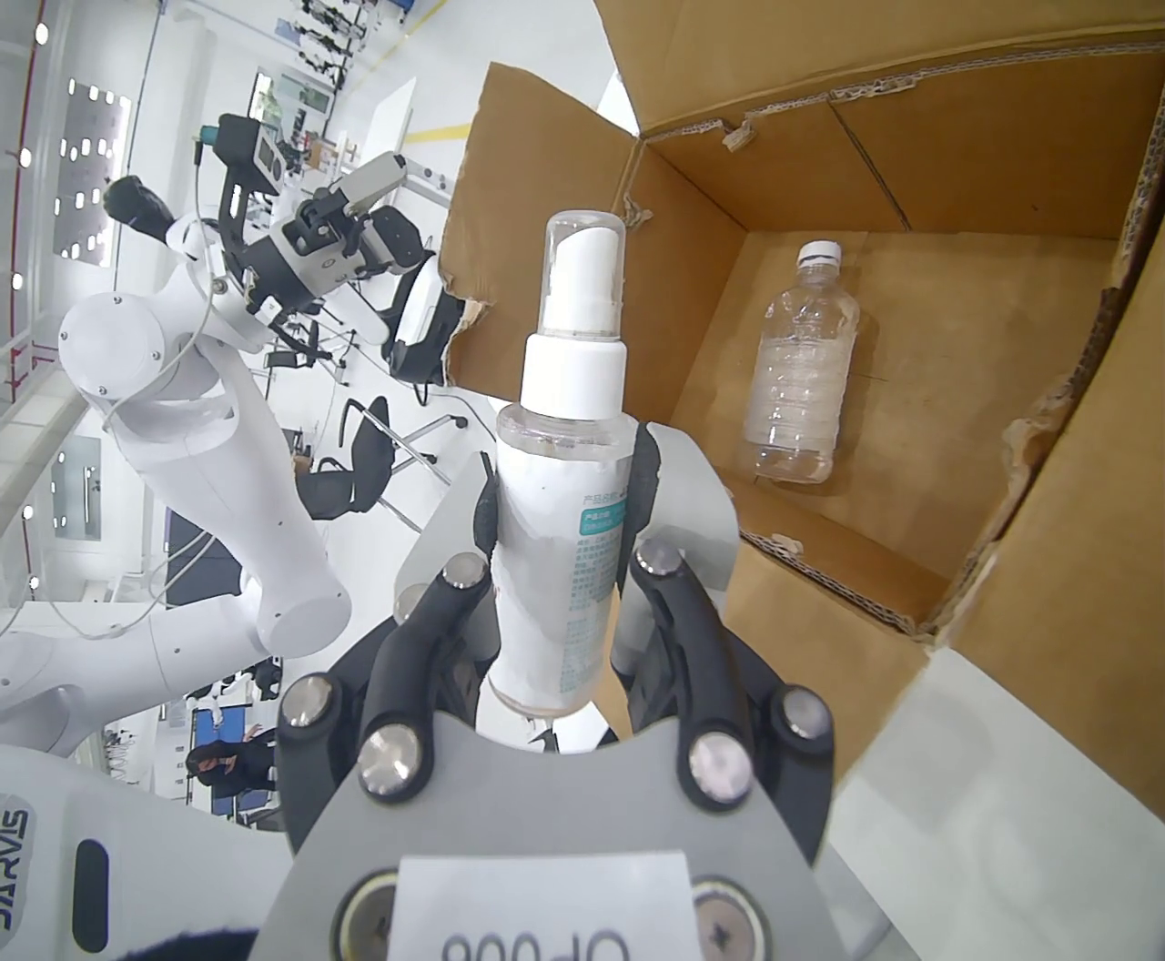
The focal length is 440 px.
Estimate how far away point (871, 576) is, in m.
0.208
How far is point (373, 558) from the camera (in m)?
3.058
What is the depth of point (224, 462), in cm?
36.2
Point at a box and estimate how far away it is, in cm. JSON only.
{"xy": [980, 158], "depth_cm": 21.6}
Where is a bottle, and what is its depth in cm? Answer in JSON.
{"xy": [811, 325], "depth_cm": 31.7}
